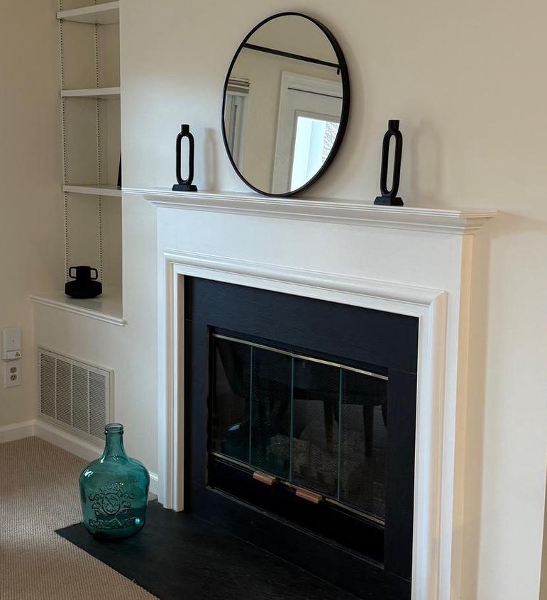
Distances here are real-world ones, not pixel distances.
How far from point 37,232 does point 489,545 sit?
2642 mm

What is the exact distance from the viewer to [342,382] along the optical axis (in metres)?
3.01

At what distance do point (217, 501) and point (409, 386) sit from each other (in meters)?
1.05

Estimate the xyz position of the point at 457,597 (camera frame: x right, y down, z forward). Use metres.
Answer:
(0.52, 0.84, 2.73)

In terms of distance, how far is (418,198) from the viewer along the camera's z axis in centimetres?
271

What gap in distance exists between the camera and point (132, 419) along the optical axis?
390 cm

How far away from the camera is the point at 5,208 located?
4.29m

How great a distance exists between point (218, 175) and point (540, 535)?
160 cm

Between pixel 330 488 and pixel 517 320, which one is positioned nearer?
pixel 517 320

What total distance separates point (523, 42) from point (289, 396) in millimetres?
1364

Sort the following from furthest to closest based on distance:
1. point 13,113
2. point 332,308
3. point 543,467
point 13,113 → point 332,308 → point 543,467

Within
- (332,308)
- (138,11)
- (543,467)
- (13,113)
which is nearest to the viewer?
(543,467)

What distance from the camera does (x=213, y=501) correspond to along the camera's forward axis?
11.5 feet

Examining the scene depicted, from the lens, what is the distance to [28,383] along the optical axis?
448 cm

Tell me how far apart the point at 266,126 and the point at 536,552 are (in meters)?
1.51

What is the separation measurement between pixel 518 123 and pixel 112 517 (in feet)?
6.21

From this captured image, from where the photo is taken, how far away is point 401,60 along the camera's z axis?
8.88 feet

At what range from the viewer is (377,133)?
2789mm

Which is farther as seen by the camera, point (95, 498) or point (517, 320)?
point (95, 498)

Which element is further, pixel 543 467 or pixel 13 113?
pixel 13 113

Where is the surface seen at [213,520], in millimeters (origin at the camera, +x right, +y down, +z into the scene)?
(-220, 812, 3500)

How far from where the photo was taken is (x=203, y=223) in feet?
11.0

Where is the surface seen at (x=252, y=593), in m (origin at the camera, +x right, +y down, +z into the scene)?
(-0.07, 0.92, 3.00)
